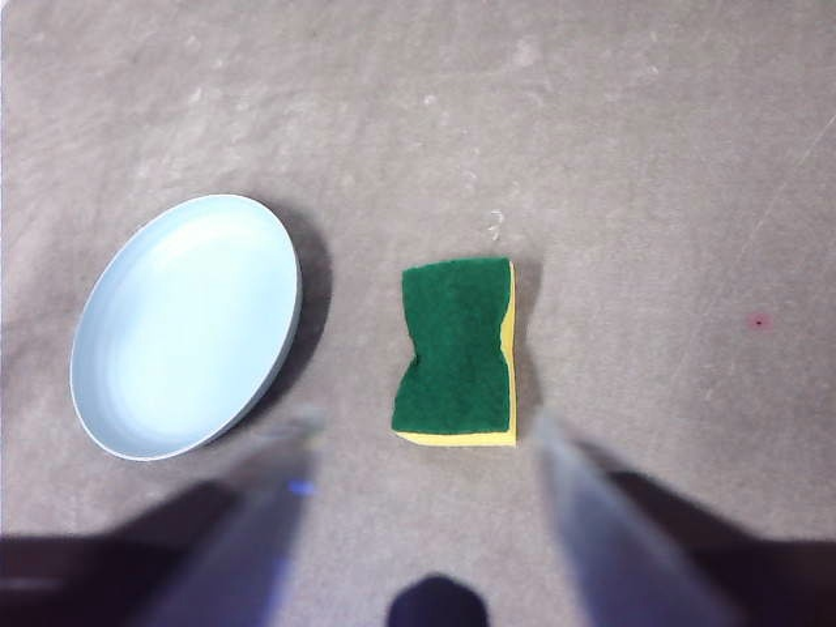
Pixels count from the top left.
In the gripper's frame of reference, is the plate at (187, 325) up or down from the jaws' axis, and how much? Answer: Down 0.097 metres
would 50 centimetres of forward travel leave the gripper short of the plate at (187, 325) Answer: No
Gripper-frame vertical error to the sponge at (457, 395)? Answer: Down 0.081 metres
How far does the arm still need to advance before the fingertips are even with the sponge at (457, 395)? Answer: 0.168 metres
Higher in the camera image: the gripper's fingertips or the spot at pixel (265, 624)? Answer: The gripper's fingertips
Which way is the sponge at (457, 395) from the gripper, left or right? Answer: Right
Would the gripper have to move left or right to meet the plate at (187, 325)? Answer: Left
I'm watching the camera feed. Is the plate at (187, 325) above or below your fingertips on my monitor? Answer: Above
